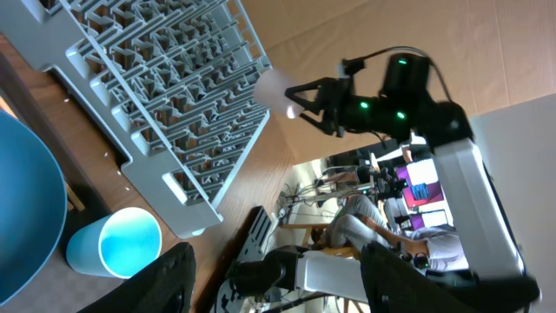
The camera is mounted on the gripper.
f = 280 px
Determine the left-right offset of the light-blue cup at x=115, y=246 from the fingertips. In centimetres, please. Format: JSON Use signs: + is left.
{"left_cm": 20.9}
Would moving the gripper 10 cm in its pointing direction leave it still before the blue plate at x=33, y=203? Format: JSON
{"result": true}
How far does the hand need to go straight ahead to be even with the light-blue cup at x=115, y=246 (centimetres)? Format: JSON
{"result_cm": 19.7}
